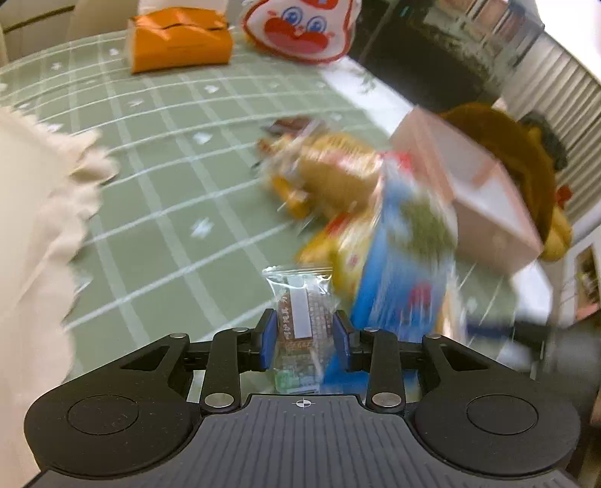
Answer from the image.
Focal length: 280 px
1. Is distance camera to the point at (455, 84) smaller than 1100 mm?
No.
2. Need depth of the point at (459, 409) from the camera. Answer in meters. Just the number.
0.050
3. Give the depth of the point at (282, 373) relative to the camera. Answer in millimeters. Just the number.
135
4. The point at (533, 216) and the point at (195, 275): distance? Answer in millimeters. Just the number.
772
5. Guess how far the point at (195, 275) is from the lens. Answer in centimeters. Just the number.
18.3
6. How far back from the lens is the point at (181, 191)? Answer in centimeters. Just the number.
21.4
